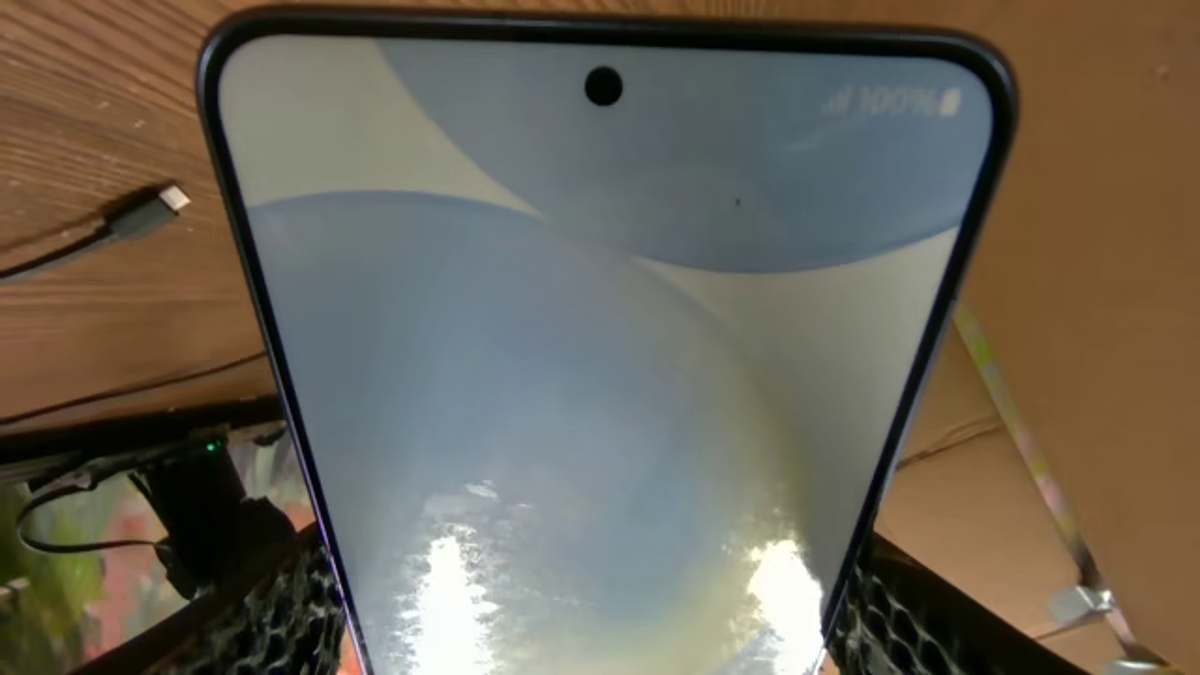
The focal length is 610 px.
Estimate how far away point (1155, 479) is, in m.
0.64
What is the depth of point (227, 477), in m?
0.51
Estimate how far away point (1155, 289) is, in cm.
49.2
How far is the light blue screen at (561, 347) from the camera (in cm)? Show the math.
Real size ≈ 7.5 cm
Opposite edges: (269, 340), (932, 358)
Size in pixels = √((932 − 269)² + (358 − 340)²) = 663 px
Depth = focal length × real size / size in pixels = 610 × 7.5 / 663 = 6.9 cm
